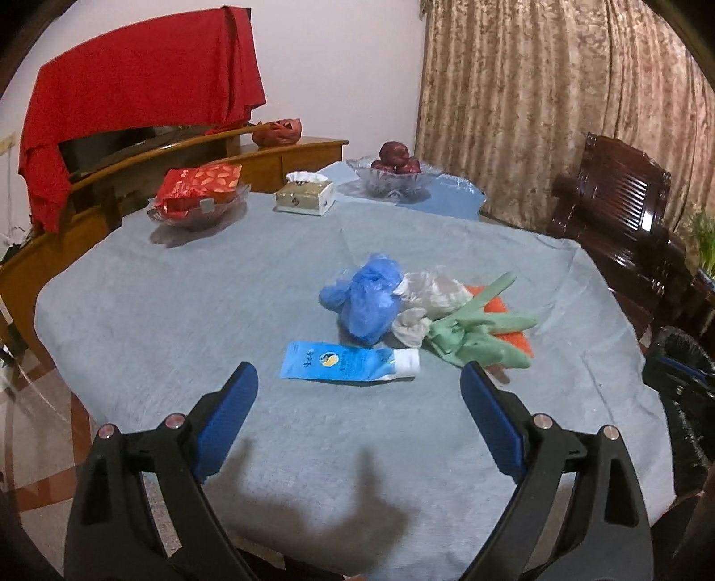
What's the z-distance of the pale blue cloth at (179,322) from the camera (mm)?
around 303 millimeters
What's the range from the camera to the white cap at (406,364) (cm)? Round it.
around 24 centimeters
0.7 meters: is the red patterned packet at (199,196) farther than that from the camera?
no
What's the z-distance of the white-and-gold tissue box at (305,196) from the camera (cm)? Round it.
around 56 centimeters
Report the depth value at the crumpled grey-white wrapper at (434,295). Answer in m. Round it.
around 0.28 meters
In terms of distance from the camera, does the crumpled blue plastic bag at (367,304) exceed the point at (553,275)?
no
